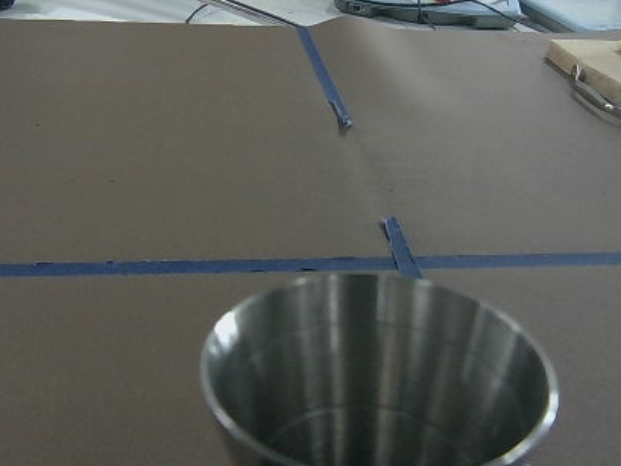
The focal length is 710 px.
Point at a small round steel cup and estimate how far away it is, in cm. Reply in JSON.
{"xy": [381, 419], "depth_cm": 20.0}
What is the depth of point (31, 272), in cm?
31.0
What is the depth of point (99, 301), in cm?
29.4
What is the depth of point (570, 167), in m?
0.436
